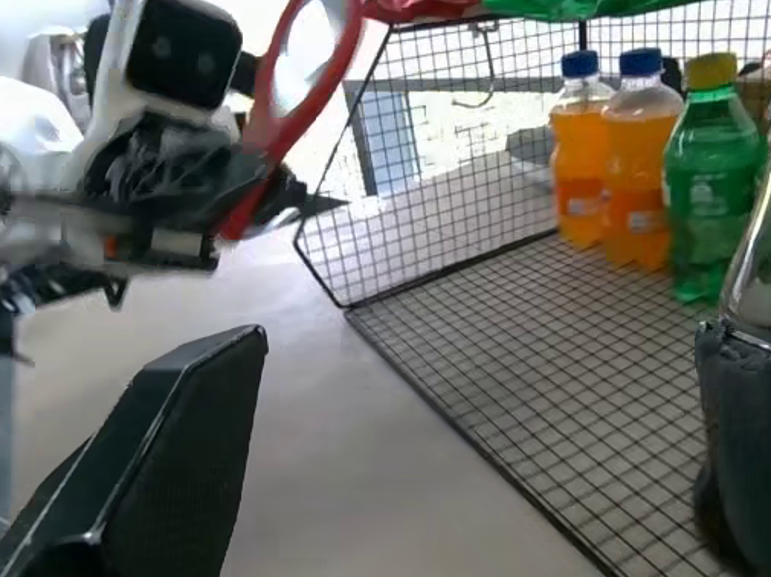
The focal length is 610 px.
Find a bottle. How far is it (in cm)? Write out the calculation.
Position in the image: (641, 113)
Edge pixels: (628, 261), (648, 50)
Size in pixels = √((648 - 628)² + (261 - 50)²) = 212 px
True size ≈ 15.1 cm
Depth = focal length · true size / size in pixels = 610 · 15.1 / 212 = 43.4 cm
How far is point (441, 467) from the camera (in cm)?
31.2
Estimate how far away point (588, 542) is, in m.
0.257
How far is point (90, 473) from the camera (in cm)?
6.1
